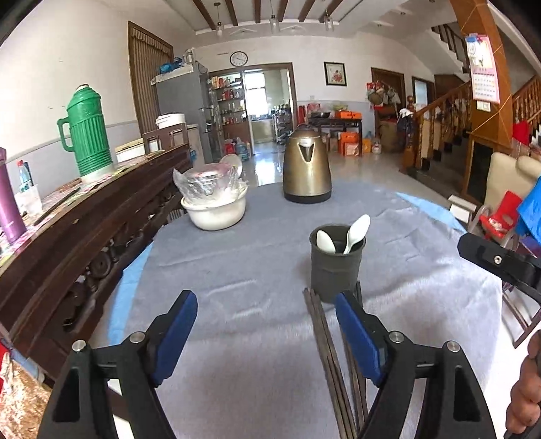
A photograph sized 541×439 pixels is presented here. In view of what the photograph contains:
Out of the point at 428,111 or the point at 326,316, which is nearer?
the point at 326,316

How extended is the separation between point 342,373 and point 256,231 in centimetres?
38.3

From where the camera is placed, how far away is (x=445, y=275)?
31.1 centimetres

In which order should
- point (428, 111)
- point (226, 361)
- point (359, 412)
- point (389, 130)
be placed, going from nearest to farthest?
point (359, 412) → point (226, 361) → point (428, 111) → point (389, 130)

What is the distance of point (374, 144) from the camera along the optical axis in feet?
13.320

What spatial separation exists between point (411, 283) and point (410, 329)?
0.327 feet

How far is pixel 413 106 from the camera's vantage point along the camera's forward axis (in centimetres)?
234.5

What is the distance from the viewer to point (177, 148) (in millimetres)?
808

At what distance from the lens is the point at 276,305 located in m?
0.323

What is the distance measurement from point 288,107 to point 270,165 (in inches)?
71.35

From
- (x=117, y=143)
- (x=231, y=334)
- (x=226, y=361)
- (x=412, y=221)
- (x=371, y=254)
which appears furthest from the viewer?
(x=117, y=143)

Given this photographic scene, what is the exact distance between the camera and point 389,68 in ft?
11.989

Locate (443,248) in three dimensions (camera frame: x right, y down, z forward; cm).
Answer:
(39.3, 5.8, 37.8)

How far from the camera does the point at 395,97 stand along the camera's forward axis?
13.160 ft

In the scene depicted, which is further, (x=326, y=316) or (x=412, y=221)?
(x=412, y=221)

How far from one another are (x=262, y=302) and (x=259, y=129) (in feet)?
15.931

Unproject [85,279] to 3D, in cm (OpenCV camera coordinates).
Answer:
(-36.8, 11.2, 30.5)

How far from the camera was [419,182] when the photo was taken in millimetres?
2490

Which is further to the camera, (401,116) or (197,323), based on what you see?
(401,116)

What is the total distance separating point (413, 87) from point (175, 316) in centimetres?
624.7

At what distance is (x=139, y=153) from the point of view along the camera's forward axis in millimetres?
1477

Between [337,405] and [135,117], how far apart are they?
2.781 m

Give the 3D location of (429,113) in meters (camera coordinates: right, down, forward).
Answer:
(2.306, -1.598, 2.255)
